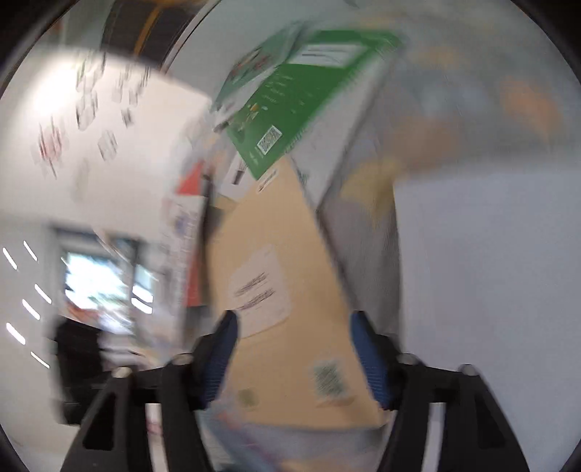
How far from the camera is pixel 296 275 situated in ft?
0.585

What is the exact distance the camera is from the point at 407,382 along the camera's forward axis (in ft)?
0.204

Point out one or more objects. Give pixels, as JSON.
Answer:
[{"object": "blown-out window", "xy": [96, 287]}]

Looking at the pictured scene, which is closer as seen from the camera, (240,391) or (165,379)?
(165,379)

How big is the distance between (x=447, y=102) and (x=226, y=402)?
36.9cm

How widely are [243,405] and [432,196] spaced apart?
260 mm

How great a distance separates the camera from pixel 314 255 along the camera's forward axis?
0.169 metres

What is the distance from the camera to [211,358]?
80mm

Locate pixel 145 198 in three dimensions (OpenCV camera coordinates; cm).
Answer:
(-102.5, -40.0, 130.1)

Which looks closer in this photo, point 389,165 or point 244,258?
point 389,165

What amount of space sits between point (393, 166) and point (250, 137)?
0.198 m

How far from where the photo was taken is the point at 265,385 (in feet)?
0.605

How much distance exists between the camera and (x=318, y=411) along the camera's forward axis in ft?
0.467

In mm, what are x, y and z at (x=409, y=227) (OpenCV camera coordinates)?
(72, -17, 122)

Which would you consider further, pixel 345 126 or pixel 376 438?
pixel 345 126

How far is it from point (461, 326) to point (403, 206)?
0.081 metres

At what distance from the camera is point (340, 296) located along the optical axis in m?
0.149

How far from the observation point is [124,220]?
1220 mm
